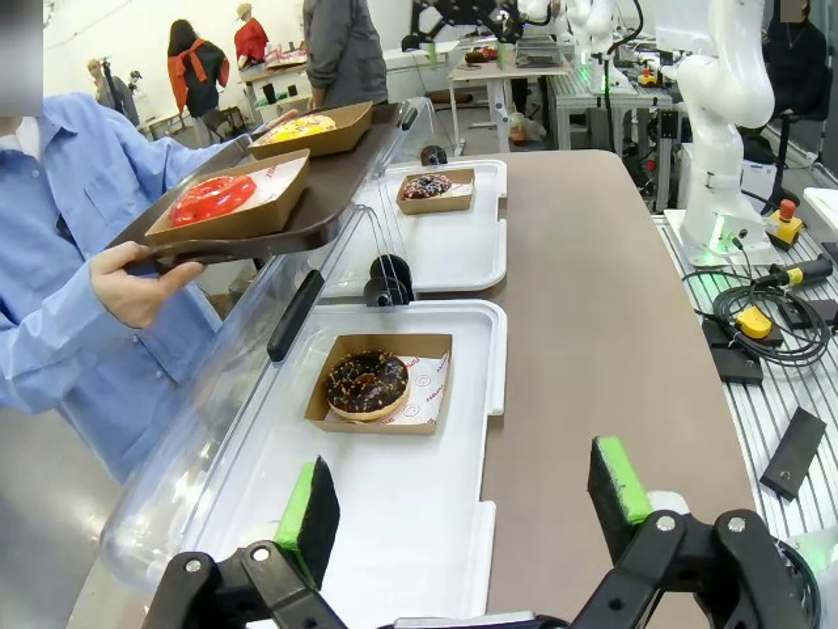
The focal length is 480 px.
The chocolate donut at <368, 383> measures 9.1cm across.
In this photo, of the chocolate donut at <368, 383> and the white tray at <411, 556>, the one closer to the camera is the white tray.
